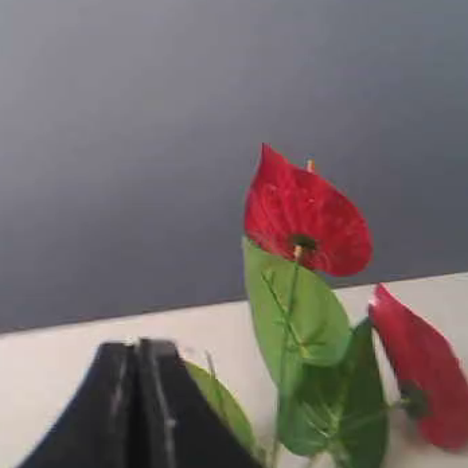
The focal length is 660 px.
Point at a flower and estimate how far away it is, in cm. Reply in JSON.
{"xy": [293, 211], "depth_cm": 48.3}
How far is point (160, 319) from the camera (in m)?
0.664
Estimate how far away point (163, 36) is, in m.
0.864
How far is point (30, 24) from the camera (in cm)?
87.0
